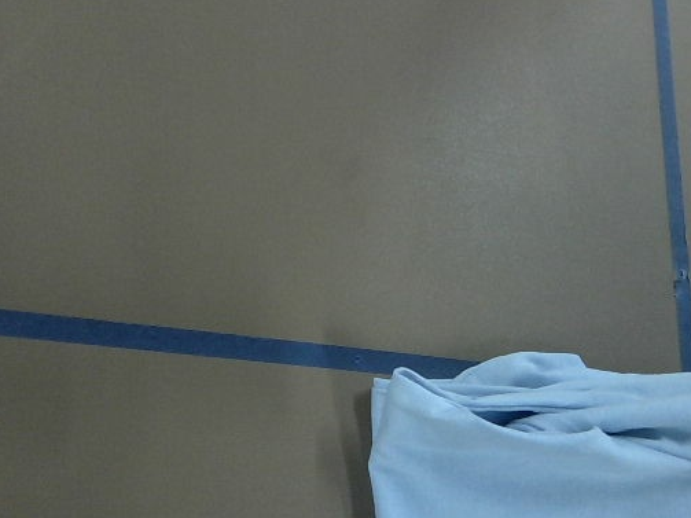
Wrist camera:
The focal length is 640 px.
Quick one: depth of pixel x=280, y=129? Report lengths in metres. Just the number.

0.296

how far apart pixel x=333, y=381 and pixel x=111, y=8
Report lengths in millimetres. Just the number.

194

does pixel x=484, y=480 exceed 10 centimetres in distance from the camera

yes

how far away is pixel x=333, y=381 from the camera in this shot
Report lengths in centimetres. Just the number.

26.7

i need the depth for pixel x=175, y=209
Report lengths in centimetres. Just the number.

27.4

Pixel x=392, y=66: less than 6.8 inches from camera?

no

